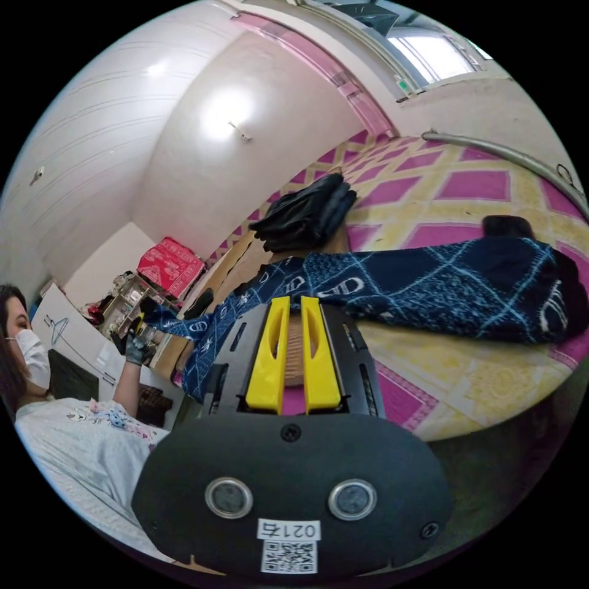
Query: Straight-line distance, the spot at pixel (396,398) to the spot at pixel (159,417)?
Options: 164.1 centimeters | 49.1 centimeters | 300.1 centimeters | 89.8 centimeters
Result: 300.1 centimeters
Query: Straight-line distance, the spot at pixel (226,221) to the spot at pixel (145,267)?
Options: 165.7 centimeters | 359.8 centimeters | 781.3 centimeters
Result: 165.7 centimeters
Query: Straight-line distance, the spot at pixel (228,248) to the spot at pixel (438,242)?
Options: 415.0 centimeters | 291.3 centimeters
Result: 291.3 centimeters
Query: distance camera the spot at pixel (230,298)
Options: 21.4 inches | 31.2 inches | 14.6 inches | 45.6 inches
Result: 31.2 inches
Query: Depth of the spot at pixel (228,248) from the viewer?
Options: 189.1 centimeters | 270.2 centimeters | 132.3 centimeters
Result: 270.2 centimeters
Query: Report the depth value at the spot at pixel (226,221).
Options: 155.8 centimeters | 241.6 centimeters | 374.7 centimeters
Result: 241.6 centimeters
